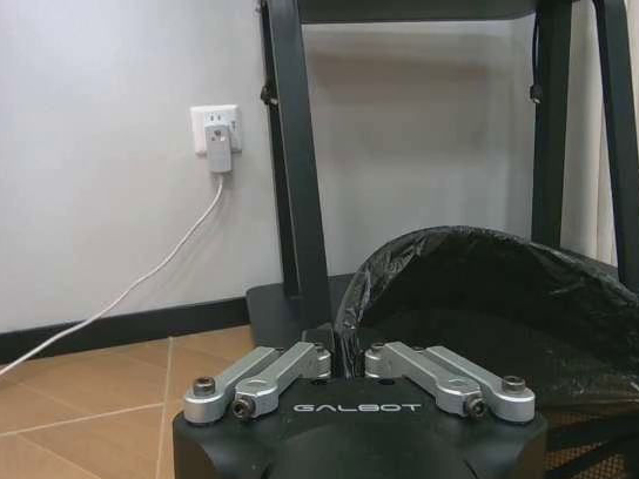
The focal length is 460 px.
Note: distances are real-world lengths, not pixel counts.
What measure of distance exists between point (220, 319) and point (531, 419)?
82.0 cm

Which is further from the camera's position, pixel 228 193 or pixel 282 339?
pixel 228 193

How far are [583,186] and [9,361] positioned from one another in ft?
3.749

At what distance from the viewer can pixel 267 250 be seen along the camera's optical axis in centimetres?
92.2

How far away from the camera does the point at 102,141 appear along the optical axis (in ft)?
2.629

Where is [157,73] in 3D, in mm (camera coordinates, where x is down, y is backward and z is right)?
(-290, -798, -282)

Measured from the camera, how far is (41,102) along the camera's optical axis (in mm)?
764

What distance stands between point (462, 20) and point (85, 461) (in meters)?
0.924

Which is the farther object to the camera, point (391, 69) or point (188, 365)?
point (391, 69)

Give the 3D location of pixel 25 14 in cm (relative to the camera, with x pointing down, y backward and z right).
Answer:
(-36.2, -72.9, -47.3)

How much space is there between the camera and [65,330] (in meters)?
0.858

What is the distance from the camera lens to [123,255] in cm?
85.5

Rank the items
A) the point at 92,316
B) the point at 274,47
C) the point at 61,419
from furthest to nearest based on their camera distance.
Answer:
the point at 92,316 → the point at 61,419 → the point at 274,47

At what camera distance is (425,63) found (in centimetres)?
91.6

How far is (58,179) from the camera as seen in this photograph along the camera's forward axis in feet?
2.616

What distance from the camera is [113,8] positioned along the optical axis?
2.486 ft

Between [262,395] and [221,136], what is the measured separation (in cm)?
70.9

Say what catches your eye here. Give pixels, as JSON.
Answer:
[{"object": "bin", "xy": [529, 309]}]
